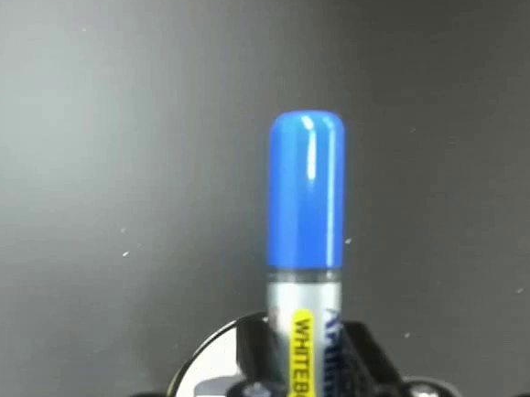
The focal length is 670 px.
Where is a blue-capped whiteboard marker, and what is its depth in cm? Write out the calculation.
Position in the image: (305, 219)
Edges: (267, 292), (340, 293)
Size in the image = √((340 − 267)² + (293 − 292)²) = 73 px
True size ≈ 1.8 cm
Distance = focal length × true size / size in the image = 670 × 1.8 / 73 = 16.5 cm
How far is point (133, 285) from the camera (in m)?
0.351
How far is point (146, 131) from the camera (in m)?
0.362
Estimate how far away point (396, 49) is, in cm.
38.3
